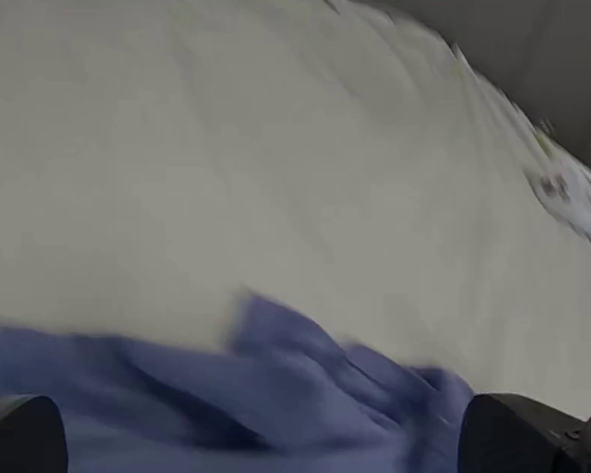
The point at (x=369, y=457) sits 22.3cm from the camera.
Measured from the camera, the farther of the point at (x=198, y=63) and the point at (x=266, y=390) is the point at (x=198, y=63).
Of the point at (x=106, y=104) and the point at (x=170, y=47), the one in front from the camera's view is the point at (x=106, y=104).
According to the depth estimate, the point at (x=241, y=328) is 27.3cm from the camera.
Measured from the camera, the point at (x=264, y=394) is 23.0cm away.
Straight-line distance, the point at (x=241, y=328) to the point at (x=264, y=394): 5.5cm.
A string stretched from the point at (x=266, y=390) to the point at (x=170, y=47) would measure 45.1cm.
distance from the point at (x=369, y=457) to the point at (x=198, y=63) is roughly 45.6cm
